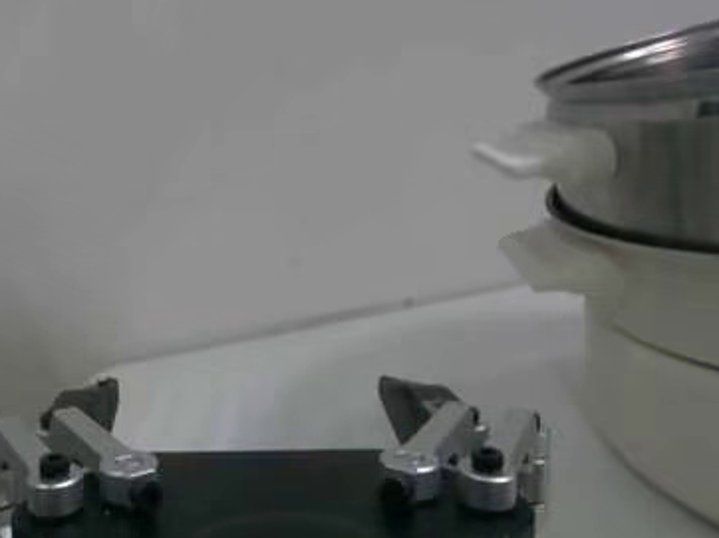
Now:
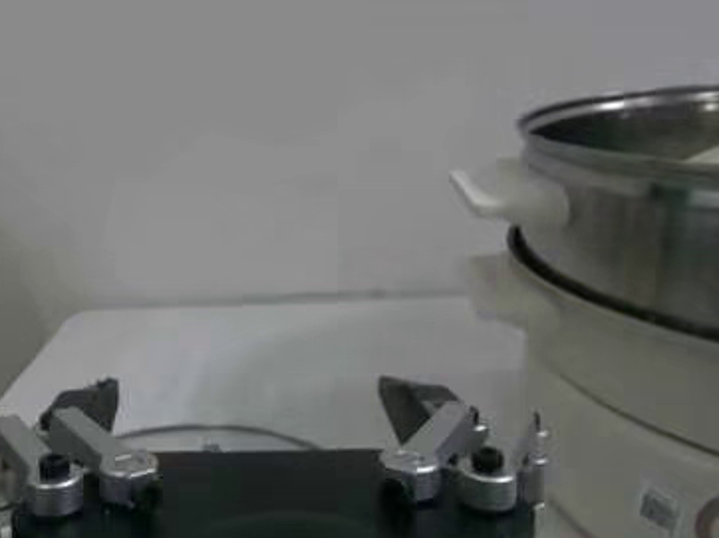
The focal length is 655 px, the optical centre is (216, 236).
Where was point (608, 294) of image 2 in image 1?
[677, 236]
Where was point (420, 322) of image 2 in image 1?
[461, 322]
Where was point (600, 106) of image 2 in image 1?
[623, 56]
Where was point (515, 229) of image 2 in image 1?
[553, 192]
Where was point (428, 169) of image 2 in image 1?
[440, 163]
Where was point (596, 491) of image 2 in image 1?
[707, 464]
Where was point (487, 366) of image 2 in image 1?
[544, 355]
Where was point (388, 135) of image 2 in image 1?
[393, 135]
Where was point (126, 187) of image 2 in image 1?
[133, 232]
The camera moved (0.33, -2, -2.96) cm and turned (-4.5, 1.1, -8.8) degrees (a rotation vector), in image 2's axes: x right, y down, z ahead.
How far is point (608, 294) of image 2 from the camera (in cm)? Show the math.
In image 1: (677, 236)
Lens distortion: small
With the camera's turn undone = (677, 236) rotated by (4.5, -1.1, 8.8) degrees = (657, 254)
Disparity in x = 657 - 608 = 49 px
Pixels from centre = 657 - 216 = 441 px
Depth = (focal length · move right - pixels from centre · move ahead) / disparity = (655 · 0.33 - 441 · (-2.96)) / 49 = (216.15 - (-1305.36)) / 49 = 1521.51 / 49 = 31.1 cm
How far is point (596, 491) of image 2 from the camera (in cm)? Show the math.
In image 1: (707, 464)
Lens distortion: small
With the camera's turn undone = (707, 464) rotated by (4.5, -1.1, 8.8) degrees = (640, 473)
Disparity in x = 640 - 596 = 44 px
Pixels from centre = 640 - 216 = 424 px
Depth = (focal length · move right - pixels from centre · move ahead) / disparity = (655 · 0.33 - 424 · (-2.96)) / 44 = (216.15 - (-1255.04)) / 44 = 1471.19 / 44 = 33.4 cm
